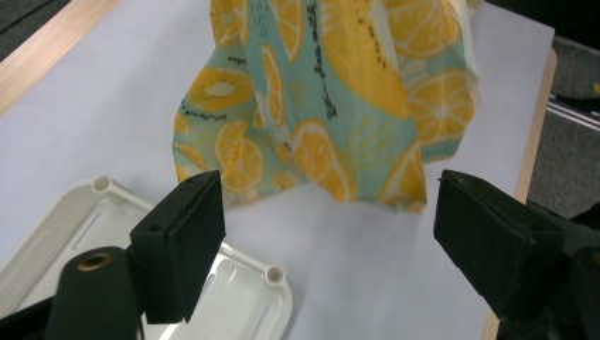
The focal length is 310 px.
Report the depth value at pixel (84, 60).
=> 340 millimetres
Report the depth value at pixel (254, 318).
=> 258 millimetres
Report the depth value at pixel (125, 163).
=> 300 millimetres
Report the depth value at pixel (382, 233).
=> 291 millimetres
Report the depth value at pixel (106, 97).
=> 326 millimetres
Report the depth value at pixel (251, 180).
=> 279 millimetres
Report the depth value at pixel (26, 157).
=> 296 millimetres
